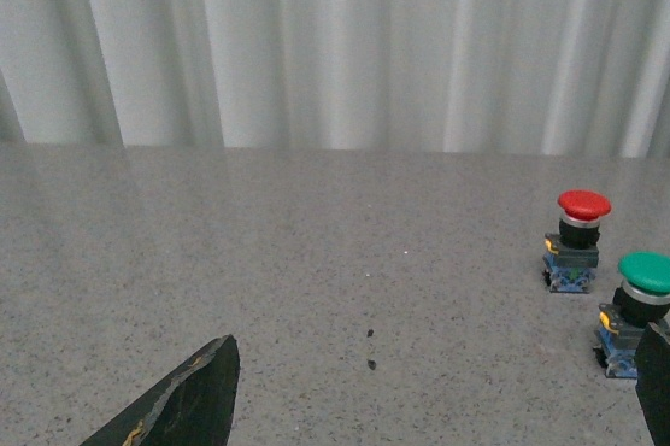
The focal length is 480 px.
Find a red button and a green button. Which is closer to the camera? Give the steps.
Red button: pixel (585, 205), depth ~ 35.5 cm
Green button: pixel (654, 274), depth ~ 27.2 cm
Comparison: 27.2 < 35.5
Closer: green button
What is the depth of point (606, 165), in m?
0.663
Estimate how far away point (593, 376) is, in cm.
30.6
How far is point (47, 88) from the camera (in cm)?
67.5
